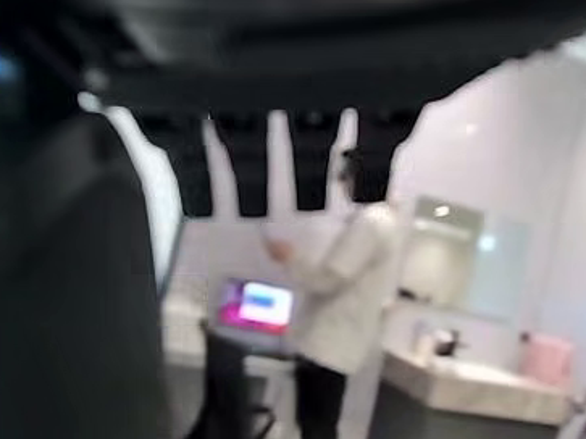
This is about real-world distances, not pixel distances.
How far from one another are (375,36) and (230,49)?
0.020 m

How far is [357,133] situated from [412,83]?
2.8 cm

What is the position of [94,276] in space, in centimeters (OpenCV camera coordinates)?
(-3.7, 1.1, 9.1)

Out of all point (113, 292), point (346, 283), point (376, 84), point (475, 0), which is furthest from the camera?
point (346, 283)

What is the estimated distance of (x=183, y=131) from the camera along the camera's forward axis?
0.096 m

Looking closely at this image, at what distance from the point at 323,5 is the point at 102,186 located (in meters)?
0.048

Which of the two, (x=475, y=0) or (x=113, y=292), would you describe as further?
(x=113, y=292)

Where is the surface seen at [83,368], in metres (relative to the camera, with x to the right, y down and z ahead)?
(-0.043, 0.030, 0.101)

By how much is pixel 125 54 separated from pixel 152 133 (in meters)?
0.028

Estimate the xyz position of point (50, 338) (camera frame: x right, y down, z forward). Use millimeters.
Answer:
(-45, 22, 92)

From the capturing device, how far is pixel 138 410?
0.116 meters

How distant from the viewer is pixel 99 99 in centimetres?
7.8

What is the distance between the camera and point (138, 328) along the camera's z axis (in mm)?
111

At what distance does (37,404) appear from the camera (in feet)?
0.318

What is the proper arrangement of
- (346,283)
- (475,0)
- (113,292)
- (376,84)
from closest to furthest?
(475,0) → (376,84) → (113,292) → (346,283)

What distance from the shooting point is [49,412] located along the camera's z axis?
99mm

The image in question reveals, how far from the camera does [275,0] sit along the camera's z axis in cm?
5.7

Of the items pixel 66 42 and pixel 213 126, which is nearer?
pixel 66 42

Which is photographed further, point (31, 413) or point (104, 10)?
point (31, 413)

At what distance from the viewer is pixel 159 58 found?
2.72 inches

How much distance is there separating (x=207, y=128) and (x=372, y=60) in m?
0.041

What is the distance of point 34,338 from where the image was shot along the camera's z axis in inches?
3.52
